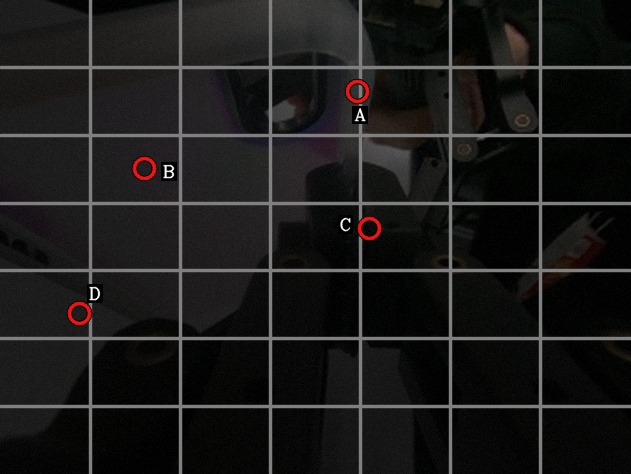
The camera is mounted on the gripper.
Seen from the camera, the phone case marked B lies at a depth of 0.122 m.
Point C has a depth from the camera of 0.089 m.
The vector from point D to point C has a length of 0.219 m.
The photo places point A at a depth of 0.092 m.
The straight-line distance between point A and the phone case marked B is 0.066 m.
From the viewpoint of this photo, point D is 0.245 m away.
